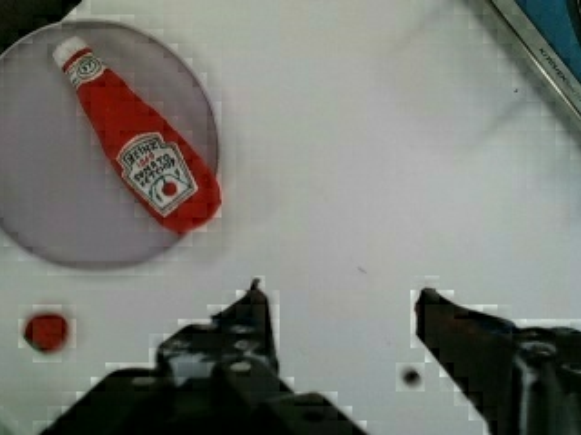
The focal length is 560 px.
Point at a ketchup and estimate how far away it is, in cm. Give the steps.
Location: (166, 174)
Edge pixels: (56, 50), (206, 220)
Apparent size = sqrt((206 - 56)^2 + (220 - 50)^2) = 227 px
Real size ≈ 20.8 cm
Distance = focal length * real size / apparent size = 560 * 20.8 / 227 = 51.3 cm
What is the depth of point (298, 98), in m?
0.553
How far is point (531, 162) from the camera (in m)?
0.576
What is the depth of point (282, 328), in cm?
55.4
